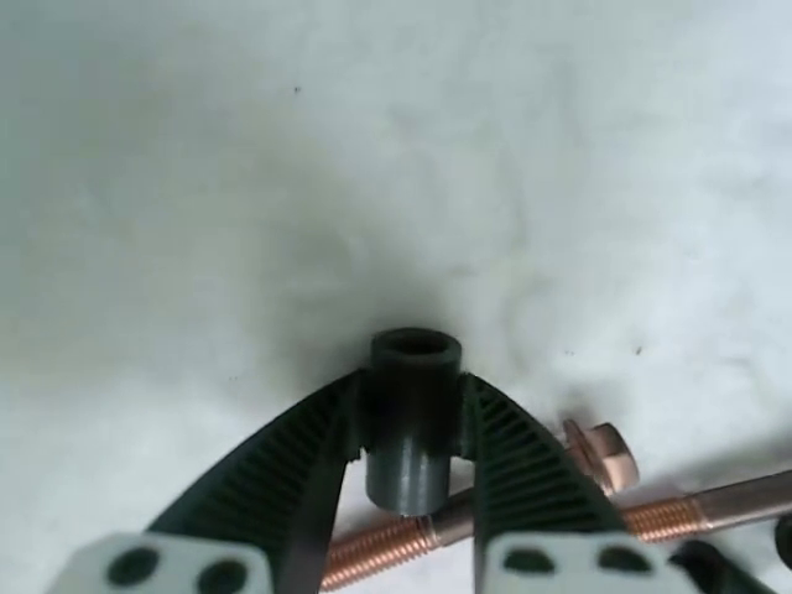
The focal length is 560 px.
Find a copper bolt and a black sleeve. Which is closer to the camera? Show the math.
Copper bolt: pixel (378, 551), depth ≈ 14.9 cm
Black sleeve: pixel (413, 428), depth ≈ 12.0 cm
Depths: 12.0 < 14.9
Closer: black sleeve
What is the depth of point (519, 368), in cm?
14.8
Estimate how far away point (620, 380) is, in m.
0.152
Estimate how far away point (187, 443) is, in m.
0.146
